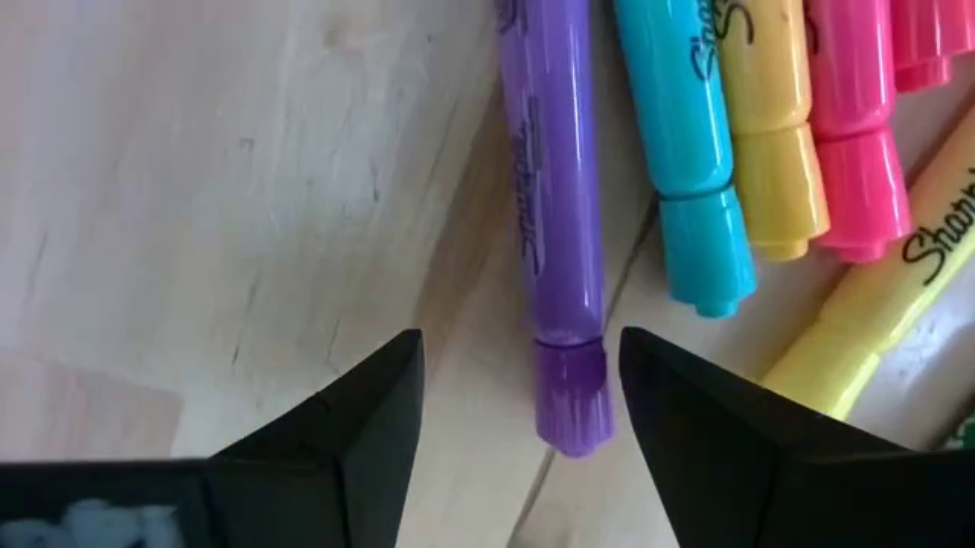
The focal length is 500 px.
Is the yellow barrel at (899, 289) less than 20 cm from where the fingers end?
Yes.
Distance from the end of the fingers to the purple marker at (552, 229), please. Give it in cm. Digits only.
2.9
